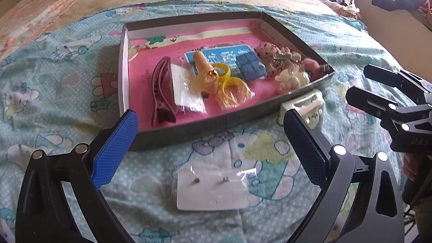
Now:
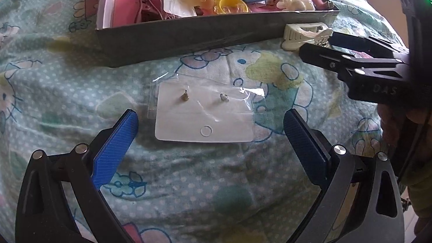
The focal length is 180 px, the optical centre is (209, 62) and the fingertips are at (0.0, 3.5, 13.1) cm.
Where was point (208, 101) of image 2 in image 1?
[214, 182]
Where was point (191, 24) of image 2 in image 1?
[199, 124]
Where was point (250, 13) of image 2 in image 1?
[249, 105]
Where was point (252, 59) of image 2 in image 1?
[249, 142]
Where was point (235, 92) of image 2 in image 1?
[234, 175]
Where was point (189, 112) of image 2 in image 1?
[200, 191]
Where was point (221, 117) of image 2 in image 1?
[223, 193]
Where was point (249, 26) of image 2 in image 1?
[248, 112]
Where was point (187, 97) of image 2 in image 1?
[199, 180]
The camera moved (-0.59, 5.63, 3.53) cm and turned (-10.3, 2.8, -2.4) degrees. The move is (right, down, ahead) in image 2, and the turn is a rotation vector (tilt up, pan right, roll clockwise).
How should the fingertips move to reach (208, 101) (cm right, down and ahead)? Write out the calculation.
In image 1: (214, 182)
Lens distortion: too large to triangulate
Depth by eye ≈ 11.7 cm
Right of the camera = (x − centre x) × depth / focal length = (208 − 209) × 11.7 / 180 = -0.1 cm
Down from the camera = (y − centre y) × depth / focal length = (101 − 62) × 11.7 / 180 = 2.5 cm
Offset = (right, down, depth) − fingertips = (-0.1, 2.5, 11.7) − (0.0, 3.5, 13.1) = (-0.1, -1.0, -1.4) cm
Is that point where the fingertips would close? maybe
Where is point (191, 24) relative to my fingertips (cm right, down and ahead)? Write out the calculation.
In image 1: (199, 124)
Lens distortion: small
With the camera's turn undone = (199, 124) rotated by (10.3, -2.8, 2.4) degrees = (189, 89)
Parallax in y = 89 − 24 = 65 px
Pixels from centre = 89 − 62 = 27 px
Depth = (focal length × move down − pixels from centre × move ahead) / parallax = (180 × 5.63 − 27 × 3.53) / 65 = (1013.4 − 95.31) / 65 = 918.09 / 65 = 14.1 cm
Right of the camera = (x − centre x) × depth / focal length = (191 − 209) × 14.1 / 180 = -1.4 cm
Down from the camera = (y − centre y) × depth / focal length = (24 − 62) × 14.1 / 180 = -3.0 cm
Offset = (right, down, depth) − fingertips = (-1.4, -3.0, 14.1) − (0.0, 3.5, 13.1) = (-1.4, -6.5, 1.0) cm
Is that point where the fingertips would close? no
